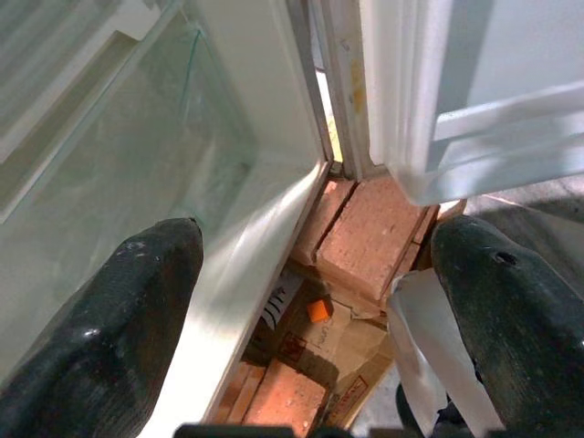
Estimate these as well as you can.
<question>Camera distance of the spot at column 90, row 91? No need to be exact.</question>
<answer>25 centimetres</answer>
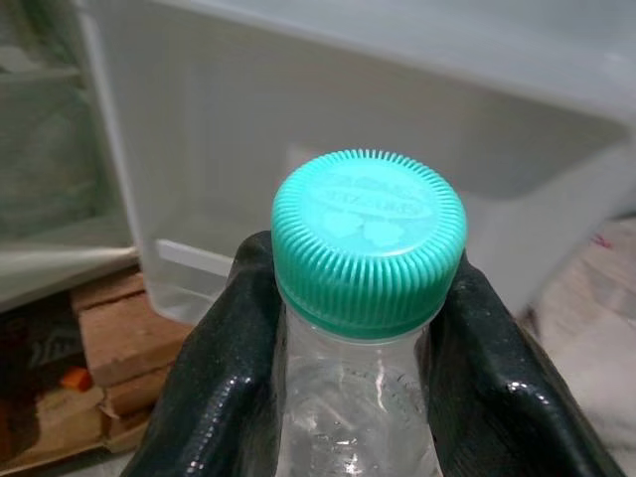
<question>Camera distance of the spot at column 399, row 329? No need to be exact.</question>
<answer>6 centimetres</answer>
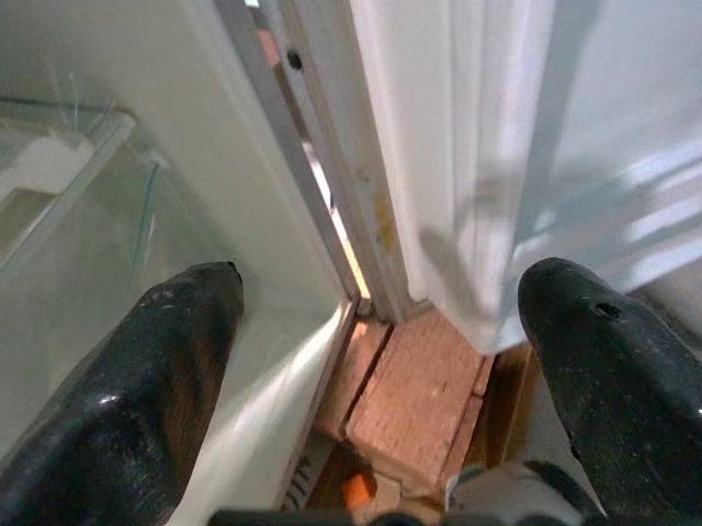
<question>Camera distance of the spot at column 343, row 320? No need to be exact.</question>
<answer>41 centimetres</answer>
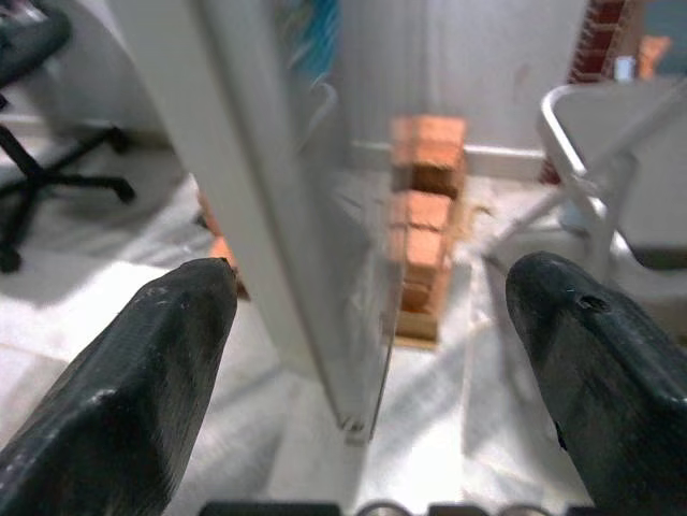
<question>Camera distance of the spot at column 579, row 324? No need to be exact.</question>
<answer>7 centimetres</answer>
